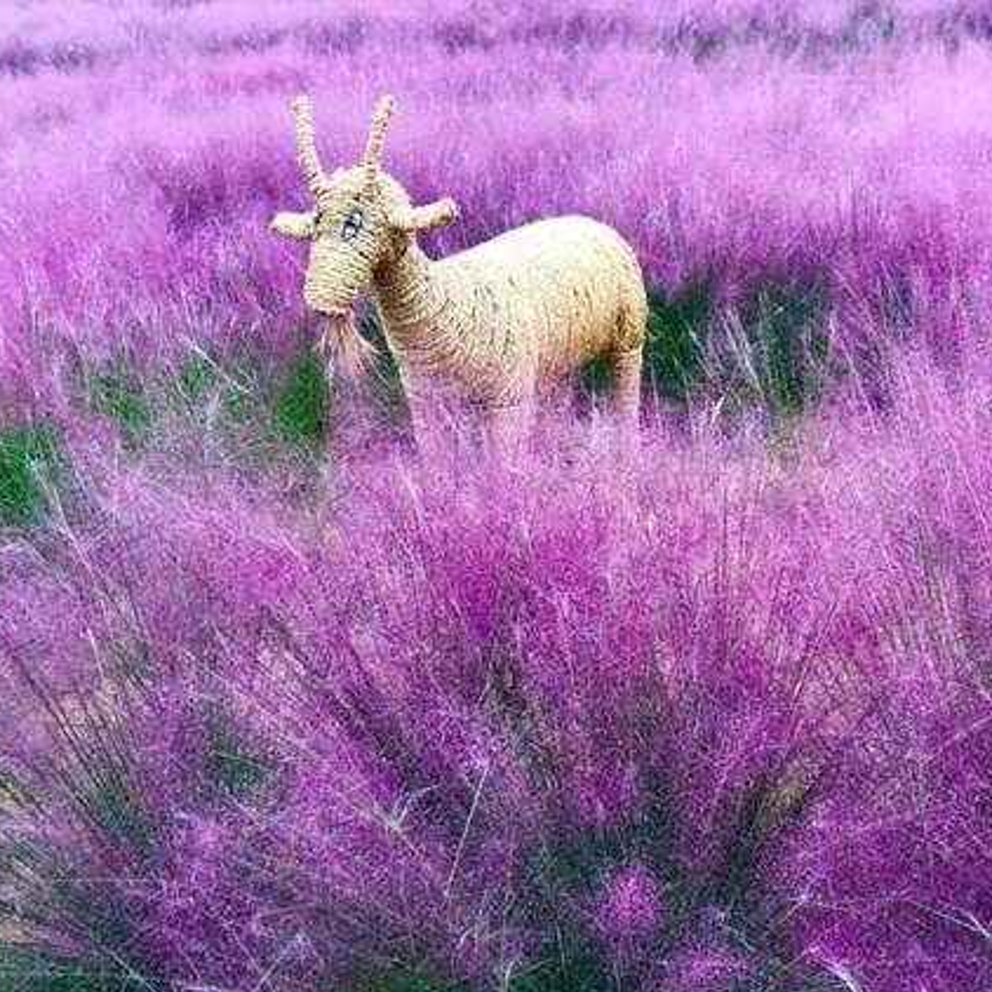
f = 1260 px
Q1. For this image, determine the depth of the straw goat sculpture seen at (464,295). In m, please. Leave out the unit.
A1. 3.188

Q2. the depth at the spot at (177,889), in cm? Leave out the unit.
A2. 218.5

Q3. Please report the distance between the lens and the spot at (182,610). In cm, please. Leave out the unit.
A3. 258.2

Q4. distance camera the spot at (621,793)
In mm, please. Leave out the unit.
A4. 2220

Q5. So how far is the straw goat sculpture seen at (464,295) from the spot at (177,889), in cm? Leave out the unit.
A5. 164.3

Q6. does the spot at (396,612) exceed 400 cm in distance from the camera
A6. No

